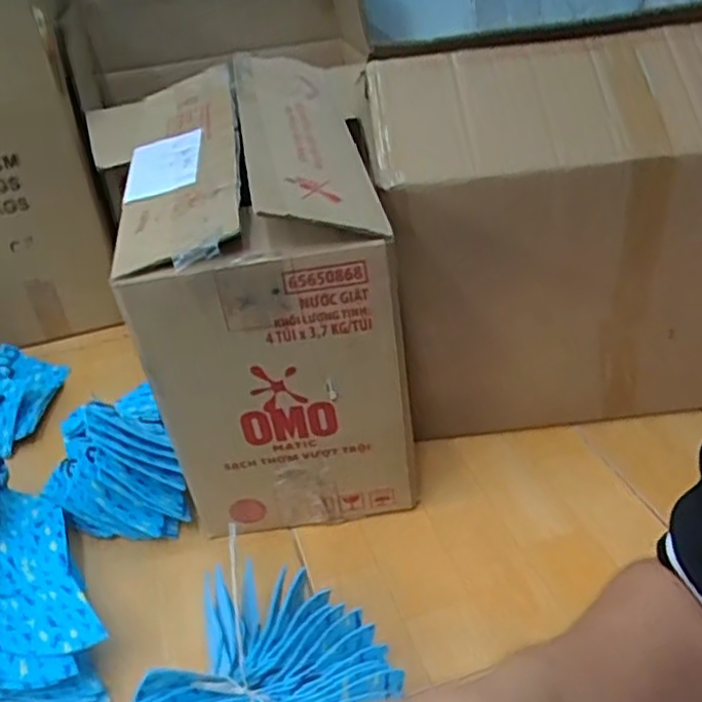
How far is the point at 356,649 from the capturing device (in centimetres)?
62.8

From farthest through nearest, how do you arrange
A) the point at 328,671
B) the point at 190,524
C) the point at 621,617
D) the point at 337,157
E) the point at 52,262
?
the point at 52,262, the point at 190,524, the point at 337,157, the point at 328,671, the point at 621,617

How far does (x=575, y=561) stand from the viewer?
799 millimetres

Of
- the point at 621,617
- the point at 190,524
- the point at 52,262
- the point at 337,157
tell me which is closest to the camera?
the point at 621,617

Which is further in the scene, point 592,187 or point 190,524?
point 190,524

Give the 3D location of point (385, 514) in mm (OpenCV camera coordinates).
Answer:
(41, 194, 853)

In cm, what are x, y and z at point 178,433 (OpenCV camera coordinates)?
(-17.9, 8.6, 74.5)

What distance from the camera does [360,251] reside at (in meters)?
0.629

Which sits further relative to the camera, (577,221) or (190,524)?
(190,524)

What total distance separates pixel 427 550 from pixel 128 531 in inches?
13.93

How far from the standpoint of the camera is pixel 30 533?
0.816 meters

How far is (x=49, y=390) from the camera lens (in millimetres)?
1146

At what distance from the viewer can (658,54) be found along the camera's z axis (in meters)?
0.810

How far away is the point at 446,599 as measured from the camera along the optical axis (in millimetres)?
769

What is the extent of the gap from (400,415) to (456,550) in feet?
0.596

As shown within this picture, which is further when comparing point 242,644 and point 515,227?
point 515,227

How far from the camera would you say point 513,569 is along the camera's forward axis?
31.52 inches

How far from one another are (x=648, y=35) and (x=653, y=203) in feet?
0.673

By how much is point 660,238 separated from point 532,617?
1.420ft

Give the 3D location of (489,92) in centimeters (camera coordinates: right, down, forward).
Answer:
(15.9, -29.7, 82.9)

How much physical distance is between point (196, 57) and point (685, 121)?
792 mm

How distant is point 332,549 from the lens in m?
0.832

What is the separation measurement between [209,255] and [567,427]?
554mm
